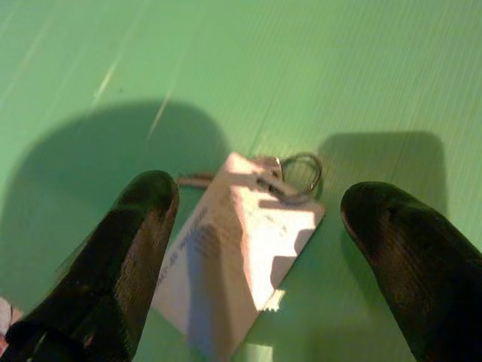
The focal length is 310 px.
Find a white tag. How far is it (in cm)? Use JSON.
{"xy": [242, 239], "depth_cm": 11.6}
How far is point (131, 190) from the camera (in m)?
0.086
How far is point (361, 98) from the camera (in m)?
0.127
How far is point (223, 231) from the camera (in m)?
0.119
